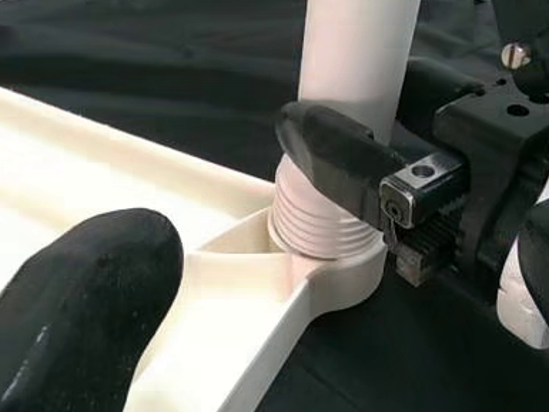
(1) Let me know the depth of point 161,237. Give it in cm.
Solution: Somewhere near 9.4 centimetres.
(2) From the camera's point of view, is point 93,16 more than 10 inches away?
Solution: yes
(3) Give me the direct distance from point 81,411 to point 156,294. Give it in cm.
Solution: Best guess: 2.4 centimetres.
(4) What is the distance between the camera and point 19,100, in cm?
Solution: About 31.4 centimetres from the camera.
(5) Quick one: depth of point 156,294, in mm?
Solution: Its depth is about 91 millimetres.
